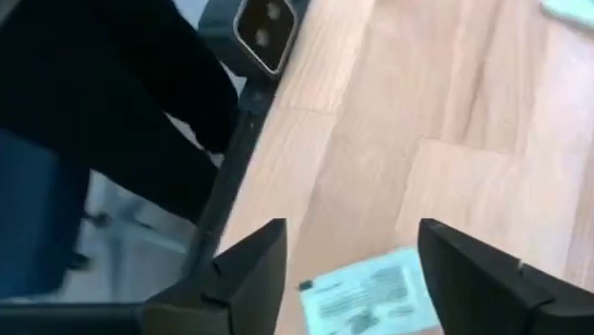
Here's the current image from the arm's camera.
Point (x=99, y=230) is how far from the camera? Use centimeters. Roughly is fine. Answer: 123 cm
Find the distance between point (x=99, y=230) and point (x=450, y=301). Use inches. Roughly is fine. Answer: 54 in
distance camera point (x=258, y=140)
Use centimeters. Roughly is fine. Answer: 21 cm
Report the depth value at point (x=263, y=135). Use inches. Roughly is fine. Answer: 8 in
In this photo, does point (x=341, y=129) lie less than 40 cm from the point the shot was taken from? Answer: yes
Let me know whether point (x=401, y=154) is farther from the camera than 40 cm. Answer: no
